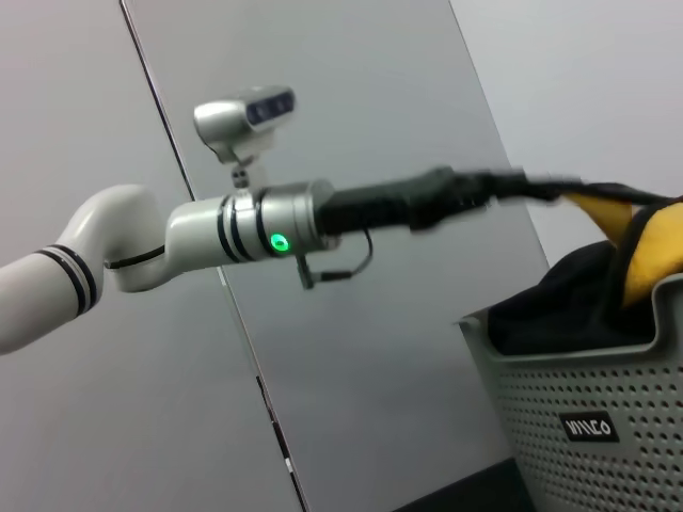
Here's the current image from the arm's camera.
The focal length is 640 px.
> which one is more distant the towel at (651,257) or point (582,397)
point (582,397)
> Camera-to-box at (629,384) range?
approx. 40.2 centimetres
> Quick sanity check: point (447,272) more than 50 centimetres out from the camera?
yes
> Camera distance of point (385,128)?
approx. 76.9 centimetres
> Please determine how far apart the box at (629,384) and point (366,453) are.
approx. 36.2 centimetres
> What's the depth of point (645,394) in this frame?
approx. 39.3 centimetres
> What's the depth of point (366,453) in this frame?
approx. 70.2 centimetres
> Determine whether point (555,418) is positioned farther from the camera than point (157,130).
no
